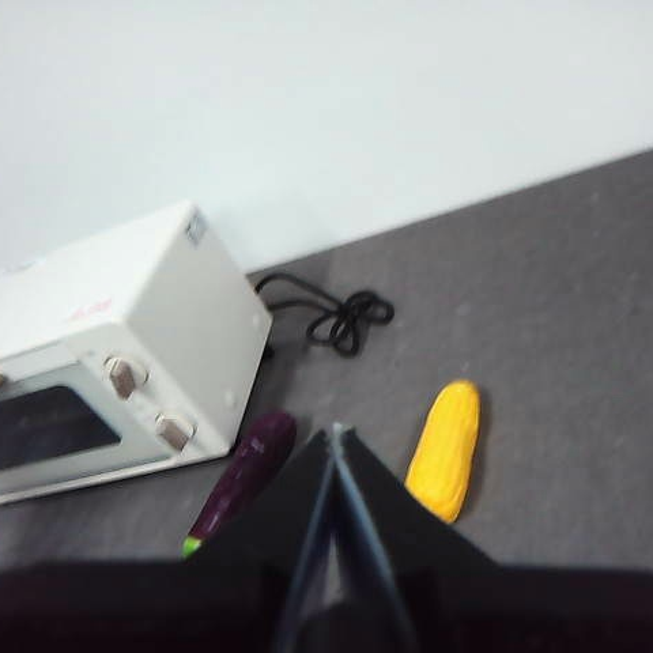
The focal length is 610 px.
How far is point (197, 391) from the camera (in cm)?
55.4
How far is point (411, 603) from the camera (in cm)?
6.6
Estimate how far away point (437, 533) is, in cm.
8.7
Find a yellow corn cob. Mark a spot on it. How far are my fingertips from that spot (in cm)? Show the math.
Where the fingertips would meet: at (340, 442), depth ≈ 13.4 cm
Yellow corn cob: at (440, 470), depth ≈ 45.0 cm
Ahead = object depth − fingertip depth = 45.0 − 13.4 = 31.6 cm
Right of the fingertips ≈ 7.3 cm
Down from the fingertips ≈ 8.1 cm
Distance = √(ahead² + right² + down²) = √(31.6² + 7.3² + 8.1²) = 33.4 cm
